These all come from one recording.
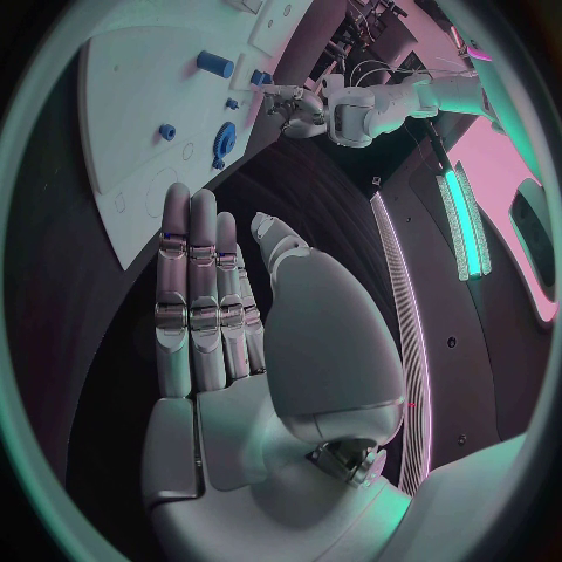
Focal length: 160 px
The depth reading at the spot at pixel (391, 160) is 2.320 meters.
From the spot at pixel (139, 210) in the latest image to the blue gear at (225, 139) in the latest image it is 0.182 meters.
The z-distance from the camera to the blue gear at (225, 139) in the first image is 0.238 meters.
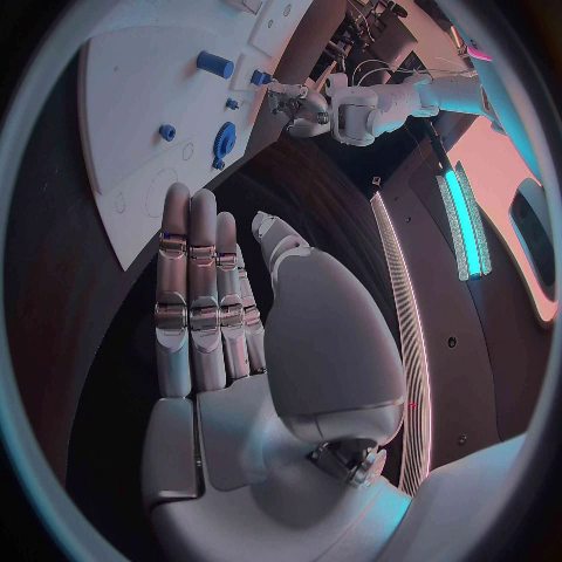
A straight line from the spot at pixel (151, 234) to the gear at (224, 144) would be 0.181 meters long.
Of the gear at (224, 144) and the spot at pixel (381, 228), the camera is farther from the spot at pixel (381, 228).
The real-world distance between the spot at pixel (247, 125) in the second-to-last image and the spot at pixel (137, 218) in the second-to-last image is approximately 0.310 meters.
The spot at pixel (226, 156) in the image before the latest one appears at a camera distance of 0.310 meters.
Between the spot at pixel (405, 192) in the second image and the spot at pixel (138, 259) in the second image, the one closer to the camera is the spot at pixel (138, 259) in the second image.
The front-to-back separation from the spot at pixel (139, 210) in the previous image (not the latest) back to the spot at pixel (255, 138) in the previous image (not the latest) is 0.289 meters.
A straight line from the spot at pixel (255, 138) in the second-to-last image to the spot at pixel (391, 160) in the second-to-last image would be 3.418 meters long.
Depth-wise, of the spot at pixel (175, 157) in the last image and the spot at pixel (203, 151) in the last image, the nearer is the spot at pixel (175, 157) in the last image.
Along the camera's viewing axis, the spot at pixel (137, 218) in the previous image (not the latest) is 0.148 meters out.
